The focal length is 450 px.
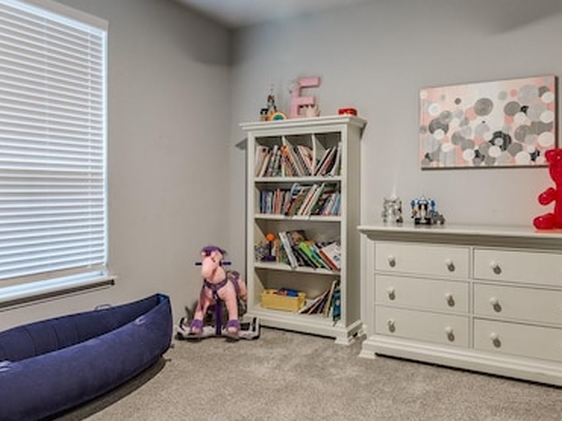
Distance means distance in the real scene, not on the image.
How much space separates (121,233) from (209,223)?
884 mm

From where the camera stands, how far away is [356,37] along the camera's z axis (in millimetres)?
3439

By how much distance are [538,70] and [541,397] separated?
1.96 meters

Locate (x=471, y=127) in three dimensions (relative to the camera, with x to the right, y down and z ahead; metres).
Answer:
(1.31, -0.57, 3.02)

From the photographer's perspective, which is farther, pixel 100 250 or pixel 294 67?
pixel 294 67

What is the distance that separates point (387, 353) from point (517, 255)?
101cm

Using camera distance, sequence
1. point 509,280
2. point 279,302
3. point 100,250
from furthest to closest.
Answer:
1. point 279,302
2. point 100,250
3. point 509,280

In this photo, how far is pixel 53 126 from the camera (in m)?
2.71

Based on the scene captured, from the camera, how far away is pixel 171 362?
2.90 meters

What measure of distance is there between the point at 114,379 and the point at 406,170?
2.31m

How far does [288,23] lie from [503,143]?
1.97m

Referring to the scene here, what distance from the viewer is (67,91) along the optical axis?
2.77 metres

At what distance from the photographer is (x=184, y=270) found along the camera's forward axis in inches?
141

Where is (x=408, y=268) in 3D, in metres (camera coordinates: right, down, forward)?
(0.80, 0.36, 2.83)

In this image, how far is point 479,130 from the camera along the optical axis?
3.00 metres

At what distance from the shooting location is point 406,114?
3285mm

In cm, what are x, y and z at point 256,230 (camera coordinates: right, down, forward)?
(-19, 16, 375)

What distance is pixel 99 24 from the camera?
290 cm

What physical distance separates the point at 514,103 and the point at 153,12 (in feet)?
8.48

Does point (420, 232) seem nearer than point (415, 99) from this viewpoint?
Yes

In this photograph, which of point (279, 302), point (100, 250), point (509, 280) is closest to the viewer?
point (509, 280)

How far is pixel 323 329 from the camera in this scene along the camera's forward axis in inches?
131

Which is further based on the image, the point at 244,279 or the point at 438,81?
the point at 244,279
